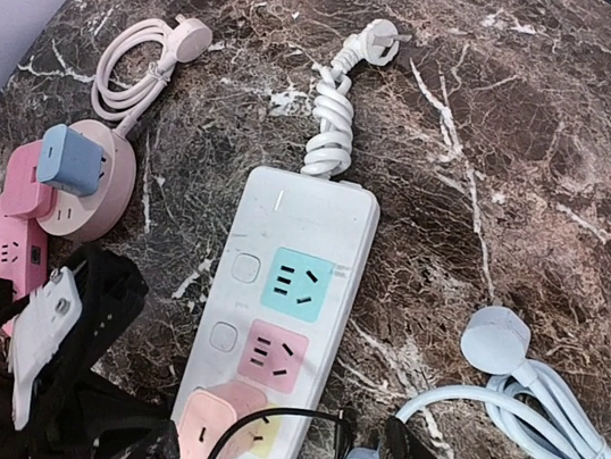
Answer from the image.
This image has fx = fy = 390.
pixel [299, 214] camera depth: 217 millimeters
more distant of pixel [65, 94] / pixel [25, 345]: pixel [65, 94]
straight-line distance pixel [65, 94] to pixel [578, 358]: 498 millimeters
